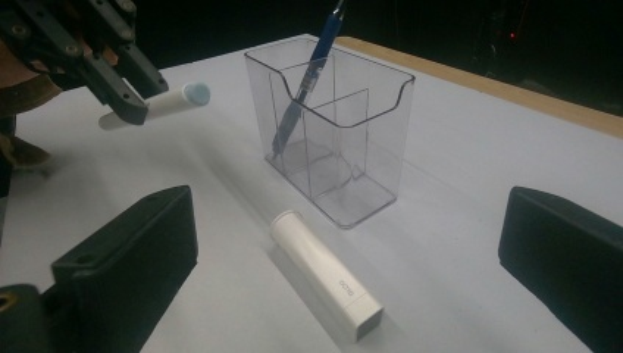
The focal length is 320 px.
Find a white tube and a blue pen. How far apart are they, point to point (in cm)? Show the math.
White tube: at (344, 296), depth ≈ 17.2 cm
Blue pen: at (334, 21), depth ≈ 24.0 cm
Difference in the image plane ≈ 18.1 cm
Depth difference = 24.0 - 17.2 = 6.8 cm
Distance = sqrt(difference in the image plane^2 + depth difference^2) = sqrt(18.1^2 + 6.8^2) = 19.3 cm
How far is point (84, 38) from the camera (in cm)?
22.1
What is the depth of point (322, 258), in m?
0.19
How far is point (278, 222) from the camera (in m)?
0.21
